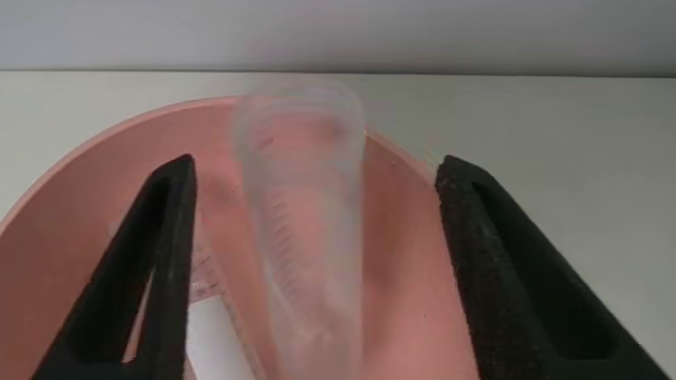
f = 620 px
For my depth test, please say which of the spot at (580, 56) and the spot at (261, 330) is the farther object.
The spot at (580, 56).

If I'm looking through this camera, how far away is the spot at (438, 306)? A rough figure will do.
19 cm.

At what distance from the camera does the spot at (674, 86) appear? A rough figure will do.
29 cm.

Kindly provide the distance between the spot at (438, 306) and the spot at (261, 330). A rough figure will do.
7 cm.

Give me the range from the camera to the spot at (435, 244). A rough figure will do.
19 cm.

distance camera the spot at (628, 225)
A rough figure will do.
26 cm.

